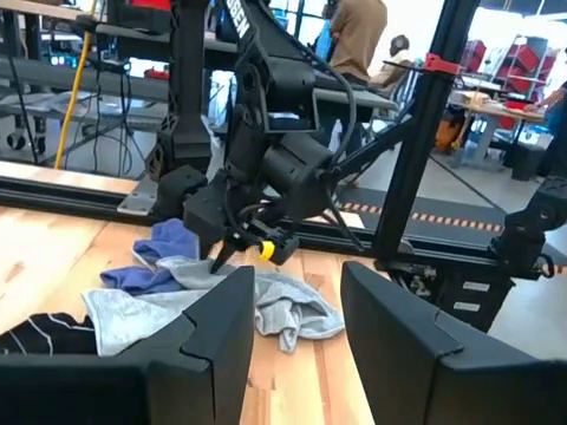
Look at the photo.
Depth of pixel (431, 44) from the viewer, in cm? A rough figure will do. 54 cm
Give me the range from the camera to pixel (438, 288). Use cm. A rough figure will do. 69 cm
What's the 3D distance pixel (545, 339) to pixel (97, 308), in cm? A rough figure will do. 201 cm
